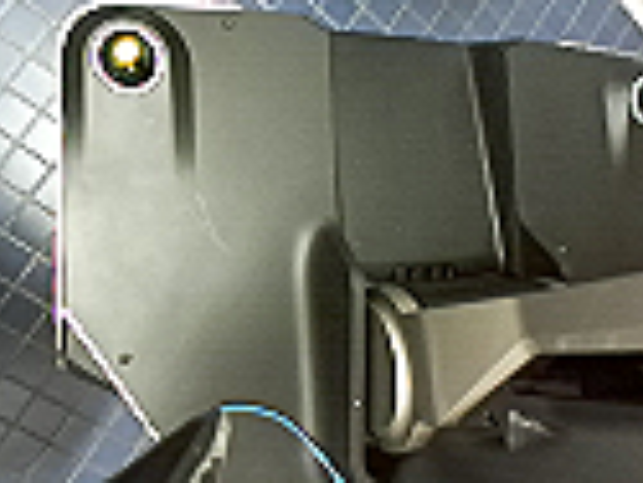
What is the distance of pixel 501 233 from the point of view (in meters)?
0.49

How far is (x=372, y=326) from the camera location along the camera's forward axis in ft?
1.18

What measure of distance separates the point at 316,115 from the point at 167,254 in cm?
18.1

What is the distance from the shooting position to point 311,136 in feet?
1.35

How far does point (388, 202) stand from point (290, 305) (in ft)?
0.50

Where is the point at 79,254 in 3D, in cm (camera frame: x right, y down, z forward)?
(-18.3, 1.0, 33.5)

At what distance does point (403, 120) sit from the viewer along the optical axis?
0.49 metres

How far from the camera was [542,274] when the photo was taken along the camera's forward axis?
46.7 cm

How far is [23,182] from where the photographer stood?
0.58 metres

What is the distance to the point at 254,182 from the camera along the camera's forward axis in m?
0.39

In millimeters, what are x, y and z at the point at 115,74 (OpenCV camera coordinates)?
(-160, -130, 348)

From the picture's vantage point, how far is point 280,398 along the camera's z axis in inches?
14.71

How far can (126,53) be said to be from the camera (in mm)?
347

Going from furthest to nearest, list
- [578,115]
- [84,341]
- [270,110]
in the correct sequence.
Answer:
[578,115], [270,110], [84,341]

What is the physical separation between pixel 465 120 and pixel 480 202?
9.2cm

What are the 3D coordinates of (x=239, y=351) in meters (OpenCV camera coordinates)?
(-0.067, 0.090, 0.367)

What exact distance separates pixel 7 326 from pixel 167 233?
15.42 inches

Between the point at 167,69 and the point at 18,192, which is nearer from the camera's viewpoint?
the point at 167,69

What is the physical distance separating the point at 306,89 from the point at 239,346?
0.23 metres

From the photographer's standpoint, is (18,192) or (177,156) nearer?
(177,156)

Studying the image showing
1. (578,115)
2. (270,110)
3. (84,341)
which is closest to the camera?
(84,341)

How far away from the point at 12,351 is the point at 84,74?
435mm

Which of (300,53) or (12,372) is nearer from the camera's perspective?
(300,53)
